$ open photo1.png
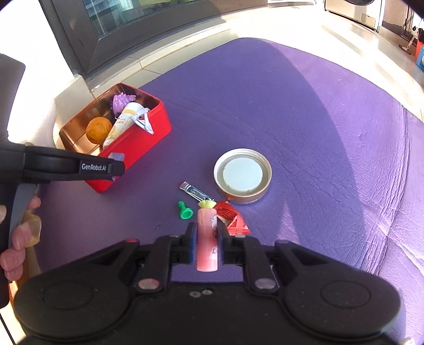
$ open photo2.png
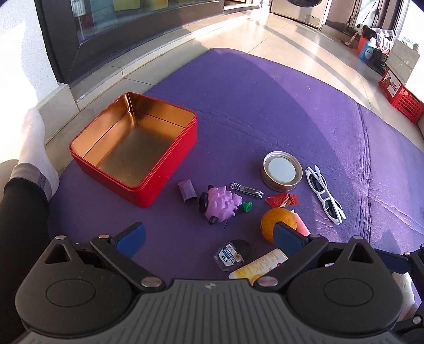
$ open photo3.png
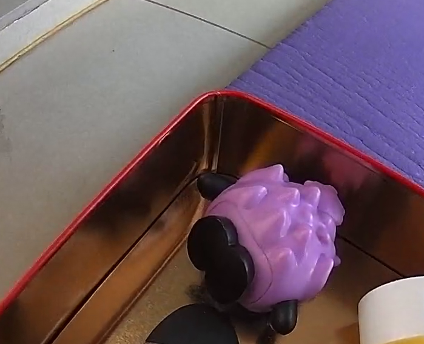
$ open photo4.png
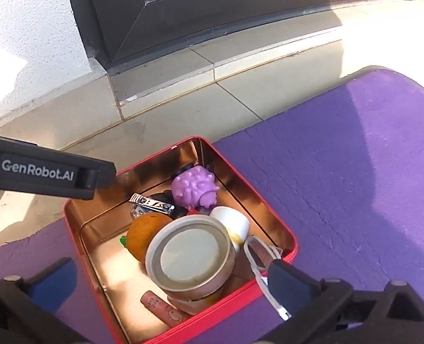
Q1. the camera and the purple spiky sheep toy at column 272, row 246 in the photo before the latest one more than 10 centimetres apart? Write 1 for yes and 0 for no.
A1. 1

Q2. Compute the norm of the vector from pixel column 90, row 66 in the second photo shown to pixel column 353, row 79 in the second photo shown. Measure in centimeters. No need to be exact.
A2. approximately 119 centimetres

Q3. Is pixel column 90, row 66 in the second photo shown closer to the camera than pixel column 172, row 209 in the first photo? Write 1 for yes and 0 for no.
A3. 0

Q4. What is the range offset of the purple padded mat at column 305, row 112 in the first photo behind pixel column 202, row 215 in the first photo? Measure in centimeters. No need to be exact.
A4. approximately 19 centimetres

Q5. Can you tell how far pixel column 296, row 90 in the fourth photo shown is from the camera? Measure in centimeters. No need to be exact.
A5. approximately 56 centimetres

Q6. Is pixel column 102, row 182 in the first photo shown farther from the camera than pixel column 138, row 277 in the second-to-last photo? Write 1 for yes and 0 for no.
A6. 1

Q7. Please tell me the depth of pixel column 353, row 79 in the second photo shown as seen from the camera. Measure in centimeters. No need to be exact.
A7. approximately 75 centimetres

